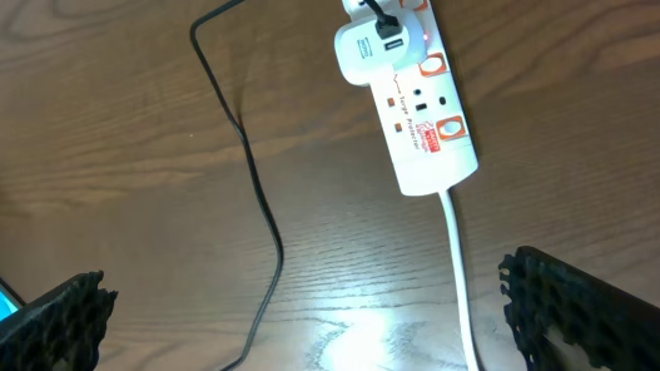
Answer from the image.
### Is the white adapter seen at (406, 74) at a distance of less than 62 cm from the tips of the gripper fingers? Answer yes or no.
Yes

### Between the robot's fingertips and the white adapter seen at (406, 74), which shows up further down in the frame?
The robot's fingertips

